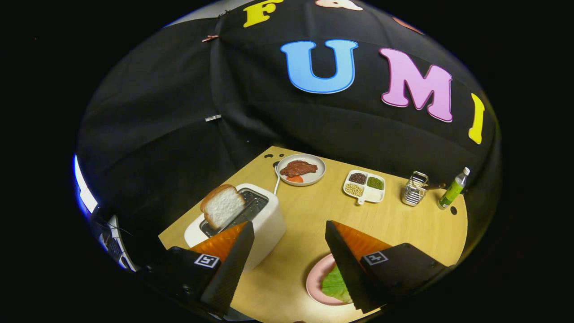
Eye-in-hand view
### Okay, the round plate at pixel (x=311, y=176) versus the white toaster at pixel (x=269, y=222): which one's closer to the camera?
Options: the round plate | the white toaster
the white toaster

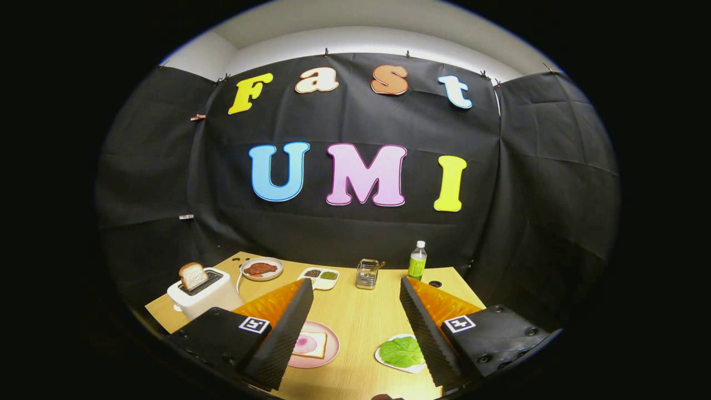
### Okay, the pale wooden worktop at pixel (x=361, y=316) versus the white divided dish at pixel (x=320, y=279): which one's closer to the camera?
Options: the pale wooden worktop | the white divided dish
the pale wooden worktop

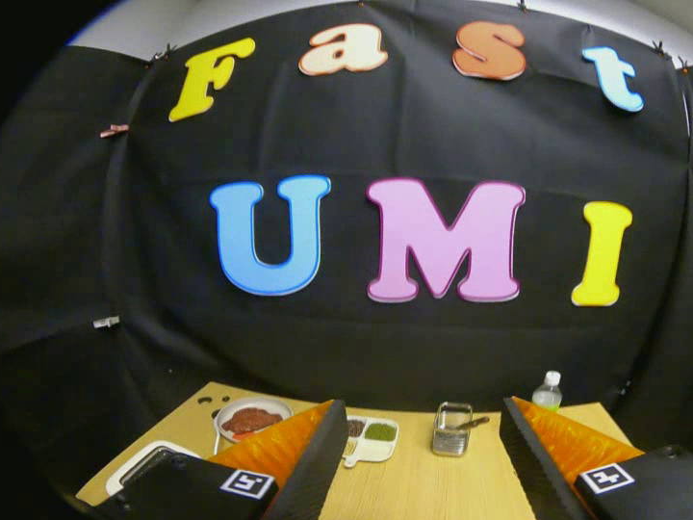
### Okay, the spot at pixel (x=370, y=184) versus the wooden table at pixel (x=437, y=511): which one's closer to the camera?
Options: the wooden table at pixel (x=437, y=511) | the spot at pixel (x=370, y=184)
the wooden table at pixel (x=437, y=511)

